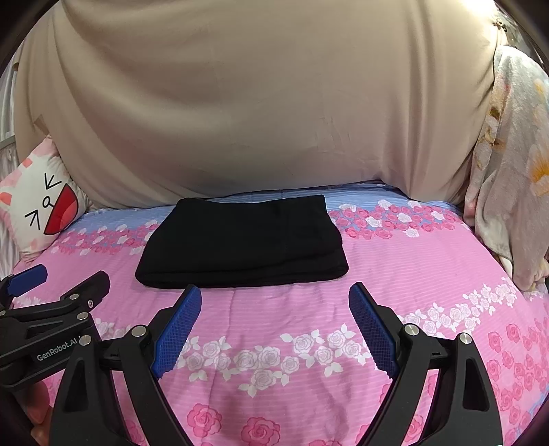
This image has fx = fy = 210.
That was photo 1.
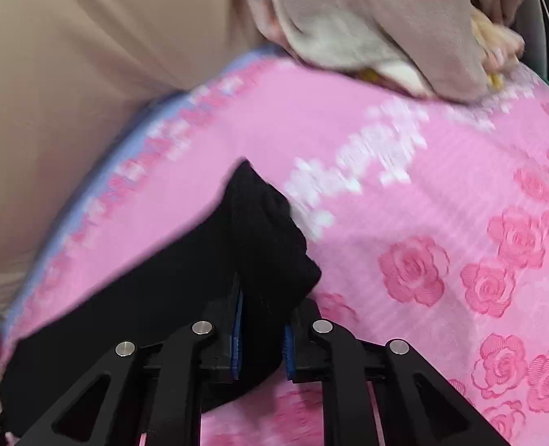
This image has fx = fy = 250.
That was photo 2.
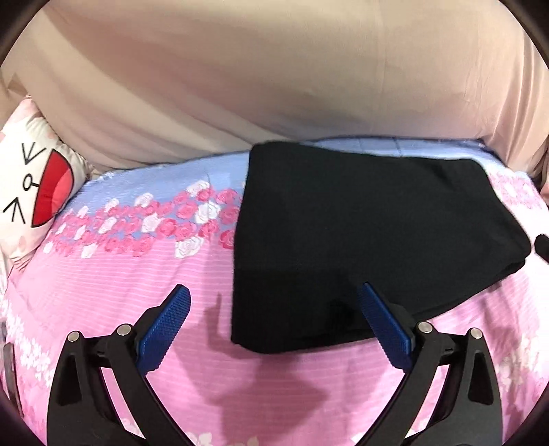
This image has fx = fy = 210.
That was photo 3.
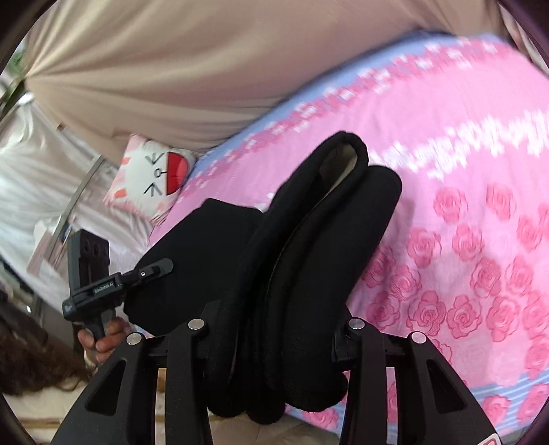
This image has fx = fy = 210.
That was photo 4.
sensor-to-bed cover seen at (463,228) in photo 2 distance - 4.0 inches.
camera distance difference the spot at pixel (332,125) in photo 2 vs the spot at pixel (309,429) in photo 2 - 4.0 inches.
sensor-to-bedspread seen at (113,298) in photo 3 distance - 6.8 inches.
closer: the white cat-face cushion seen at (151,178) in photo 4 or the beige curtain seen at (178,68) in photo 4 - The beige curtain.
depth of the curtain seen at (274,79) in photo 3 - 7.8 inches.
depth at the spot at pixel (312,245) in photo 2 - 5.5 inches.
